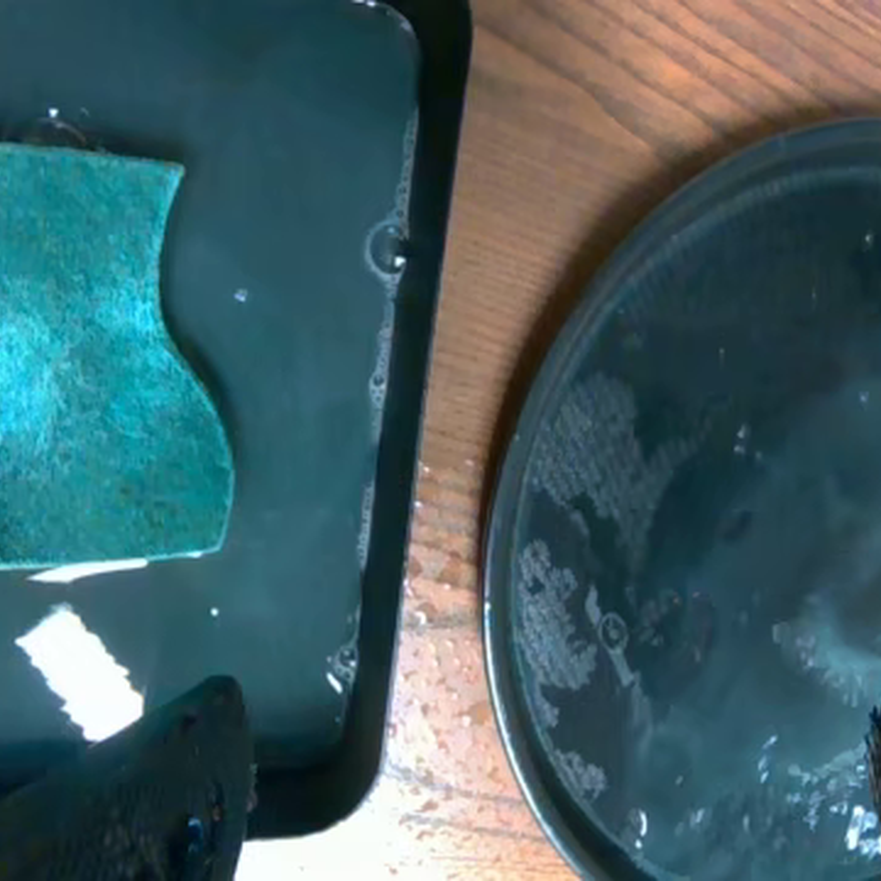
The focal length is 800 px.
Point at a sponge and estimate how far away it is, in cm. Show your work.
Pixel: (64, 356)
Endpoints: (23, 145), (97, 572)
Apparent size = sqrt((97 - 23)^2 + (572 - 145)^2) = 433 px
Physical size: about 11.3 cm
Depth = focal length * physical size / apparent size = 800 * 11.3 / 433 = 20.9 cm
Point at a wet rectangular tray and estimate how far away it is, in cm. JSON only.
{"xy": [324, 148], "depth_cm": 25.7}
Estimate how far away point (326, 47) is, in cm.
25.4
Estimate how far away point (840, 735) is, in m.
0.362
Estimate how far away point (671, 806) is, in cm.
33.1
